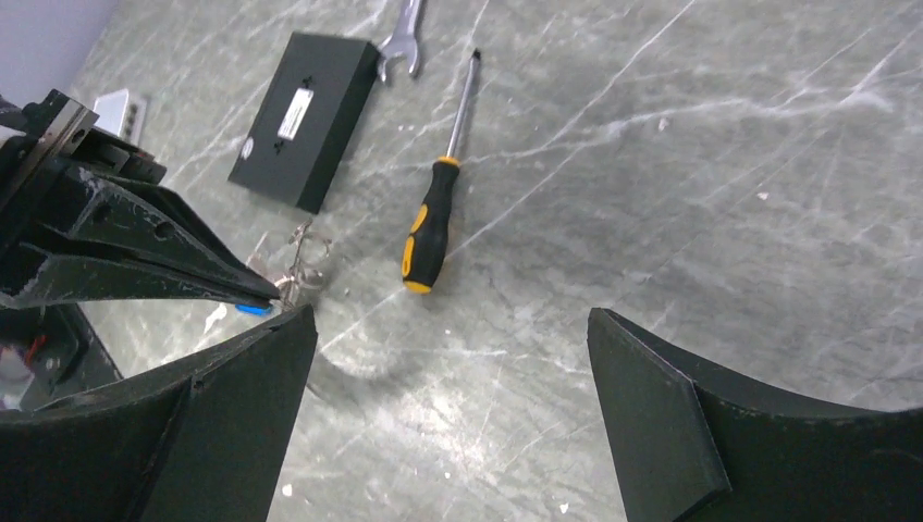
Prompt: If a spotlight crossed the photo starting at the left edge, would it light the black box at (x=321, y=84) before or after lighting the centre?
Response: before

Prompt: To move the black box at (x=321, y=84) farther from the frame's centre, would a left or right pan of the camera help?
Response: right

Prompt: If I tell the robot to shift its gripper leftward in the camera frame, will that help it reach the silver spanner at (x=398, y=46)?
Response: yes

